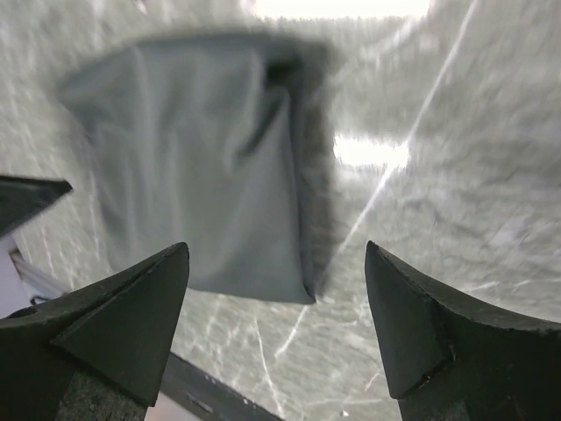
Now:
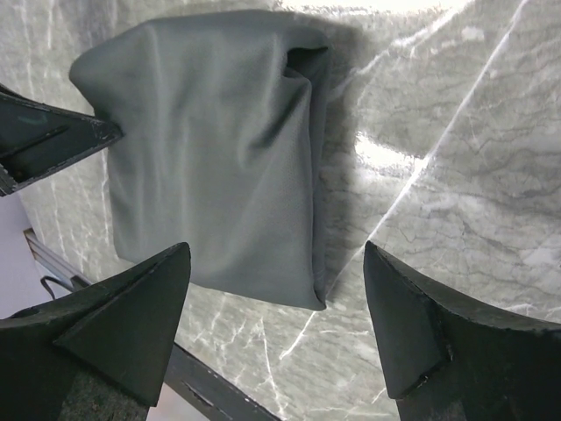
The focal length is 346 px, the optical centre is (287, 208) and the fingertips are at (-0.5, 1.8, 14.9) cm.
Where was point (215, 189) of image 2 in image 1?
[205, 196]
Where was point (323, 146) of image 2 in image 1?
[303, 150]
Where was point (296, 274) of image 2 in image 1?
[286, 271]
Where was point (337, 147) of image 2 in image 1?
[316, 150]
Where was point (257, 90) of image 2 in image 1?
[240, 103]
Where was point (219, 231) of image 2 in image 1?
[210, 236]
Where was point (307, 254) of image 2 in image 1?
[295, 252]
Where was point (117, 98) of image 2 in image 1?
[104, 115]
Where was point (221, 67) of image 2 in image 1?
[205, 83]
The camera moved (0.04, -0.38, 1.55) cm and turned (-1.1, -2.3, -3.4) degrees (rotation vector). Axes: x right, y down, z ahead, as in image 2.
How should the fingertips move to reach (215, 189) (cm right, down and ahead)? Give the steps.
Match in image 1: (205, 196)
Lens distortion: small
Corrected for the turn = (205, 196) rotated by (1.1, 2.3, 3.4) degrees = (221, 185)
Shift in x = 221 − 215 = 6 px, too small to triangulate
Depth by eye ≈ 22.9 cm
Right of the camera = (x − centre x) × depth / focal length = (215 − 287) × 22.9 / 346 = -4.8 cm
Down from the camera = (y − centre y) × depth / focal length = (189 − 208) × 22.9 / 346 = -1.3 cm
Offset = (right, down, depth) − fingertips = (-4.8, -1.3, 22.9) − (-0.5, 1.8, 14.9) = (-4.3, -3.1, 8.0) cm
Between the fingers? no
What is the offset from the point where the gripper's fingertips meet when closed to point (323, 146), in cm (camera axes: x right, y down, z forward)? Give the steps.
Match in image 1: (303, 150)
Lens distortion: small
Corrected for the turn = (303, 150) rotated by (1.1, 2.3, 3.4) degrees = (321, 144)
Shift in x = 321 − 323 = -2 px, too small to triangulate
Depth by eye ≈ 20.7 cm
Right of the camera = (x − centre x) × depth / focal length = (323 − 287) × 20.7 / 346 = 2.2 cm
Down from the camera = (y − centre y) × depth / focal length = (146 − 208) × 20.7 / 346 = -3.7 cm
Offset = (right, down, depth) − fingertips = (2.2, -3.7, 20.7) − (-0.5, 1.8, 14.9) = (2.7, -5.5, 5.8) cm
Between the fingers? no
